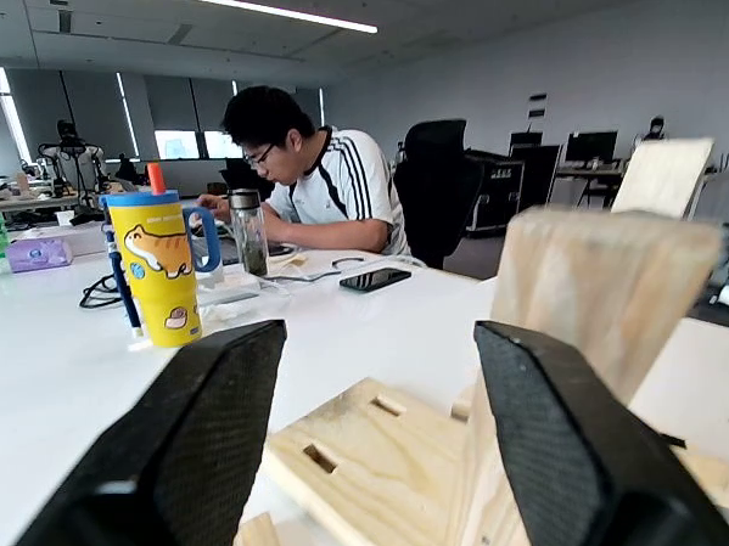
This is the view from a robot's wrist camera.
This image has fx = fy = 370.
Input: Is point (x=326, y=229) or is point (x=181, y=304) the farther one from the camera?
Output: point (x=326, y=229)
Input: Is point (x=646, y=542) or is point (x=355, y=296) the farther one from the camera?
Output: point (x=355, y=296)
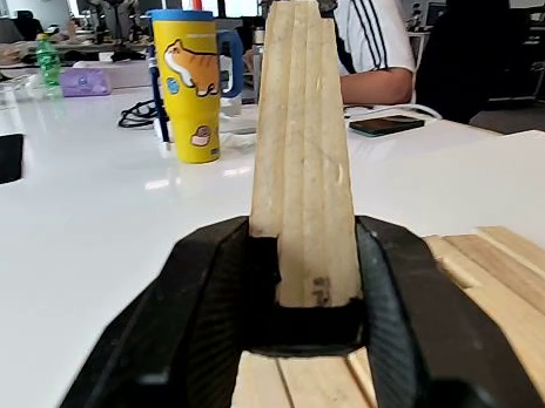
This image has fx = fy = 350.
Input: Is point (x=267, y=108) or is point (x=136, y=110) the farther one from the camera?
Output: point (x=136, y=110)
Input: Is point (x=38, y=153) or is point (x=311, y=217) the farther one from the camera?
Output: point (x=38, y=153)
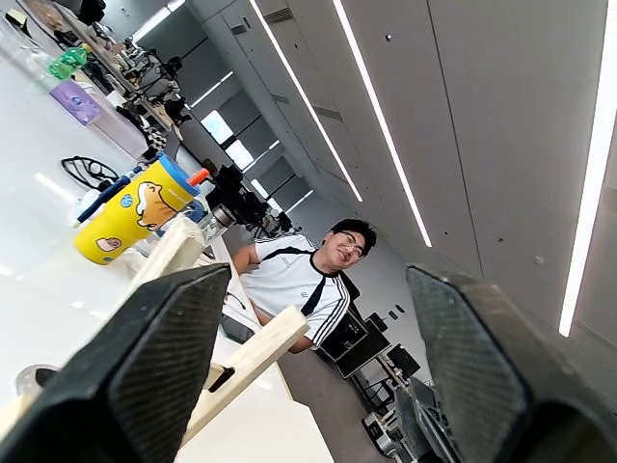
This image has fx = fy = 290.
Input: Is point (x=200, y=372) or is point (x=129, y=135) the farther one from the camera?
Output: point (x=129, y=135)
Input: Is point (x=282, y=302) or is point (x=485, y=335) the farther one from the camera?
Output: point (x=282, y=302)
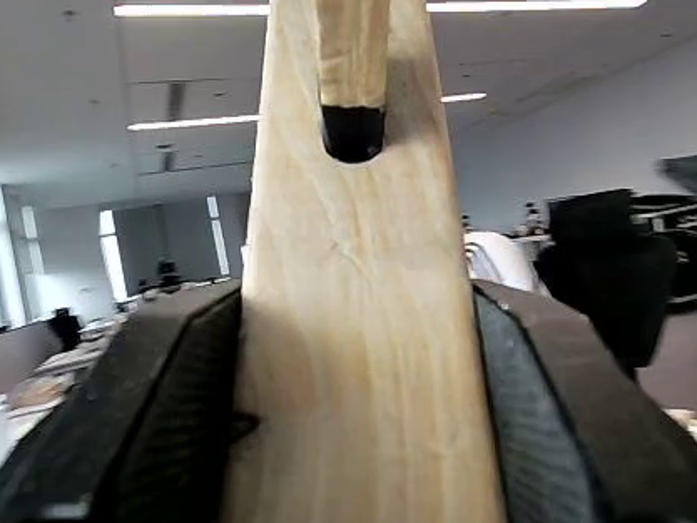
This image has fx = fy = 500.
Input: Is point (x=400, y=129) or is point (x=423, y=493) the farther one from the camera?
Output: point (x=400, y=129)
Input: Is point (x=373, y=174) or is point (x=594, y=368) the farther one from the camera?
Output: point (x=373, y=174)
